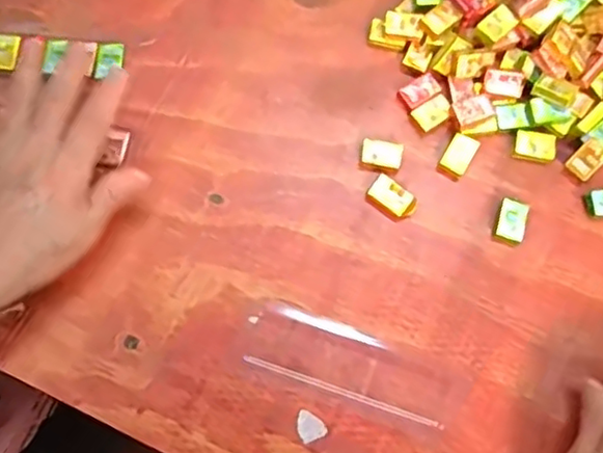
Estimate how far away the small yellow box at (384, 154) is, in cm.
41.5
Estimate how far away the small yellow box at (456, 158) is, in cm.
41.7
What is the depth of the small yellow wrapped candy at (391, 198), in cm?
40.9
